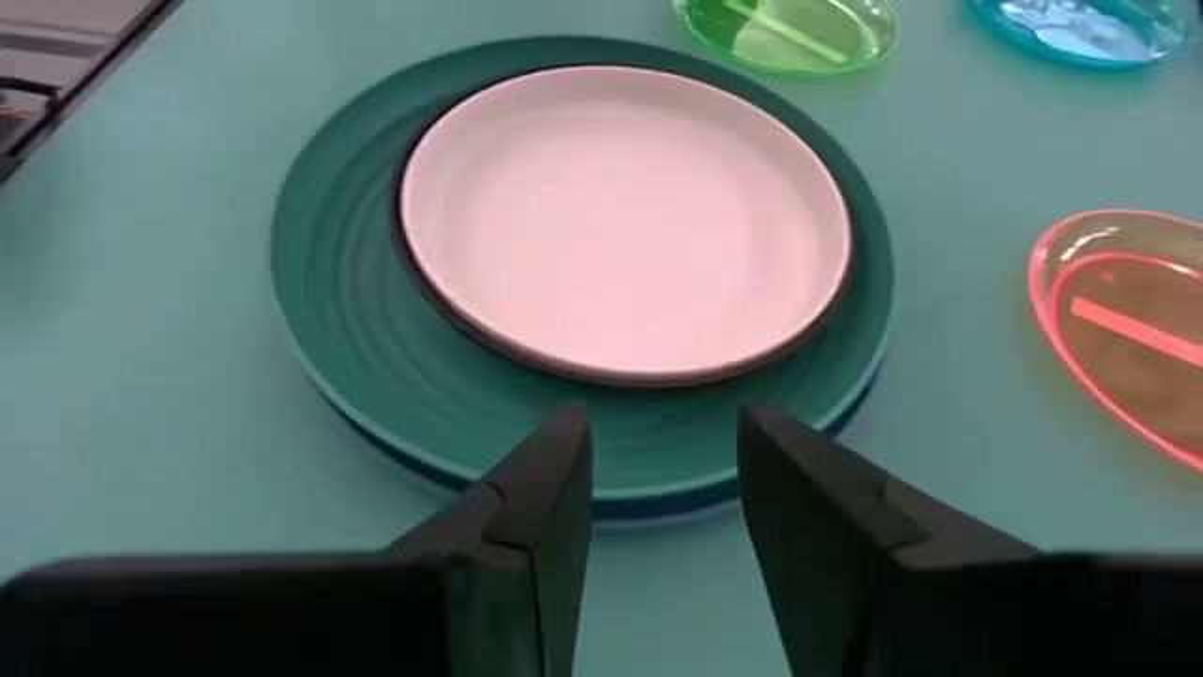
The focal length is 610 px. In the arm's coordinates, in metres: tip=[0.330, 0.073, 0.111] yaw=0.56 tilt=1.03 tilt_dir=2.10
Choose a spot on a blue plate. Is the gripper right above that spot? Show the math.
Blue plate: at (621, 506)
Where the gripper would land: (612, 608)
Gap right in the image ≈ 0.001 m
Gap up in the image ≈ 0.020 m
Image right, in the arm's axes = (cos(yaw), sin(yaw)) = (cos(0.56), sin(0.56)) = (0.847, 0.531)
Image up, in the arm's axes = (-sin(yaw), cos(yaw)) = (-0.531, 0.847)
Move = gap right · image right + gap up · image up = 0.001 · (0.847, 0.531) + 0.020 · (-0.531, 0.847) = (-0.010, 0.017) m
Goal = tip + move = (0.330, 0.073) + (-0.010, 0.017) = (0.320, 0.090) m
Distance to move = √((-0.010)² + 0.017²) = 0.01972 m
Lined up (within 0.02 m)? 0.01972 < 0.02, so yes
